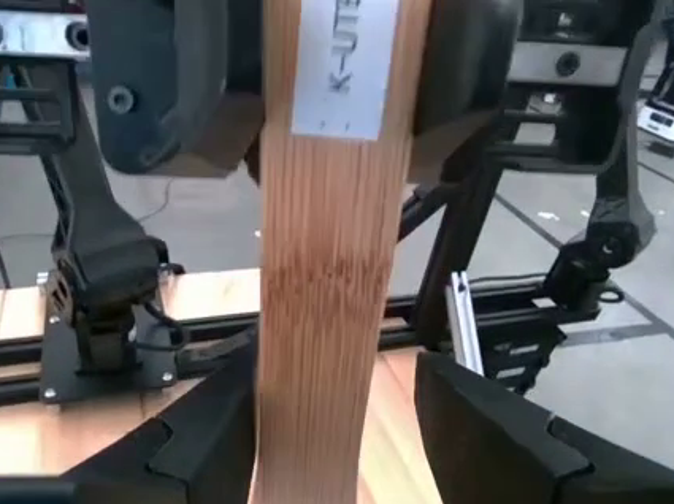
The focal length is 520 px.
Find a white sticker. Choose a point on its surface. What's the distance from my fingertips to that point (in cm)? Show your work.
Where the fingertips would meet: pixel (340, 380), depth ~ 11.0 cm
White sticker: pixel (346, 26), depth ~ 6.4 cm
Forward = object depth - fingertip depth = 6.4 - 11.0 = -4.6 cm
Right of the fingertips ~ -0.3 cm
Down from the fingertips ~ -5.2 cm
Total distance = sqrt(forward**2 + right**2 + down**2) = sqrt((-4.6)**2 + (-0.3)**2 + (-5.2)**2) = 6.9 cm
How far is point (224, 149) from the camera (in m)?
0.083
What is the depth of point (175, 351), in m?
0.531
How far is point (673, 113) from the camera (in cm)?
469.2
